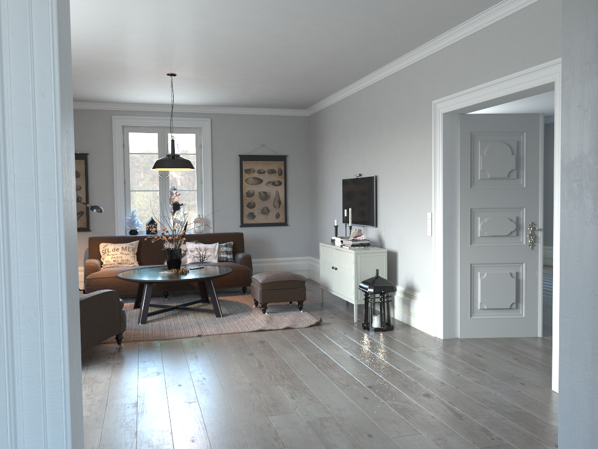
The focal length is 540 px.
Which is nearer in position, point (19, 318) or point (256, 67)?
point (19, 318)

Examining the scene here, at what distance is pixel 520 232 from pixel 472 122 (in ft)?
3.63

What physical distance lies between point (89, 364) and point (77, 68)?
323cm

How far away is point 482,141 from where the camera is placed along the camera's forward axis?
491 centimetres

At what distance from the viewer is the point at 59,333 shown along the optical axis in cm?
112

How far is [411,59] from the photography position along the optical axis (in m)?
5.37

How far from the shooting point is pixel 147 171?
8140 millimetres

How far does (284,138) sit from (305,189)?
89cm

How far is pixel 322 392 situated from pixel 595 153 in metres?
2.57

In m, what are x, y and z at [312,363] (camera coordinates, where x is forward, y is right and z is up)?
(4.30, 0.11, -1.11)

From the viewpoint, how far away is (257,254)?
8.63 meters

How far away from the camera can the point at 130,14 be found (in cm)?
413

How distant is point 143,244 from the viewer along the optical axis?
7.53 meters

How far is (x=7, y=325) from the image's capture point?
1.07 meters

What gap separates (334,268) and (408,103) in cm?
204

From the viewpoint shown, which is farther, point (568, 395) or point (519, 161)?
point (519, 161)

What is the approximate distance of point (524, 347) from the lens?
184 inches

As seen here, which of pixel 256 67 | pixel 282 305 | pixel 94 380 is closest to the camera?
pixel 94 380

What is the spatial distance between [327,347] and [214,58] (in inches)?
120

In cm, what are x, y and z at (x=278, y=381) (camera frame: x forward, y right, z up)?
(389, -15, -113)

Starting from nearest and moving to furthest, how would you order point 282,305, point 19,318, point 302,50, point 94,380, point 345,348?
point 19,318
point 94,380
point 345,348
point 302,50
point 282,305

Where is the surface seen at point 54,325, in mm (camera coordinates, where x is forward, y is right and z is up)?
(1117, -507, -210)

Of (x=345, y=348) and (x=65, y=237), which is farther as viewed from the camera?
(x=345, y=348)
